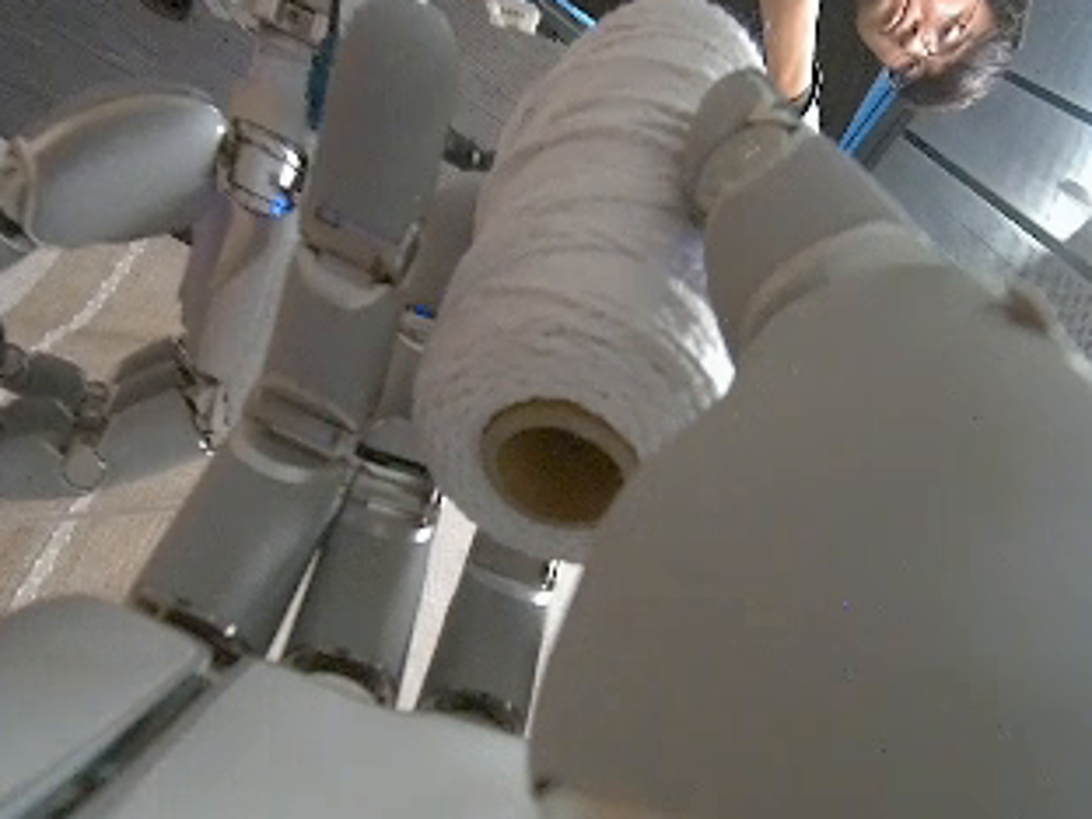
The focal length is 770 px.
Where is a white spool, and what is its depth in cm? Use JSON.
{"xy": [575, 355], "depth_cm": 10.2}
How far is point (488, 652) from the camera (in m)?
0.13
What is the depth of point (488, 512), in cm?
11.9
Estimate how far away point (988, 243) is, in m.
1.39
